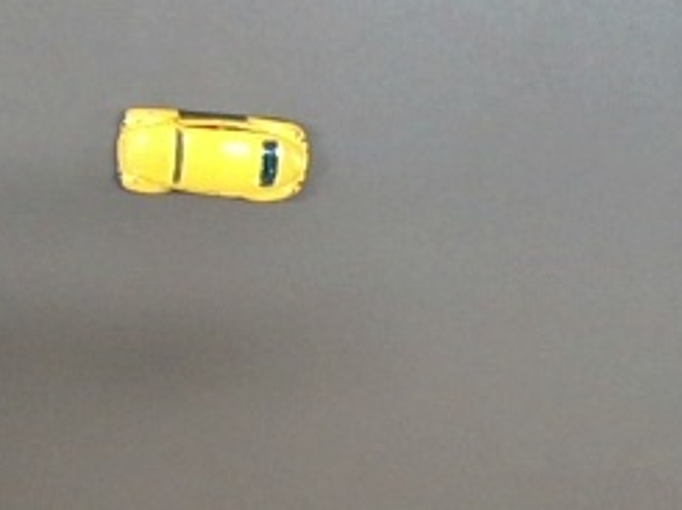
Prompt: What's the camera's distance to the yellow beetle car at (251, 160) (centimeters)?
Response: 58.0

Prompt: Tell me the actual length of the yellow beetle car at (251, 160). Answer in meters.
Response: 0.102

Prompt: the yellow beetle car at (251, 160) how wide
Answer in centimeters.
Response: 4.5

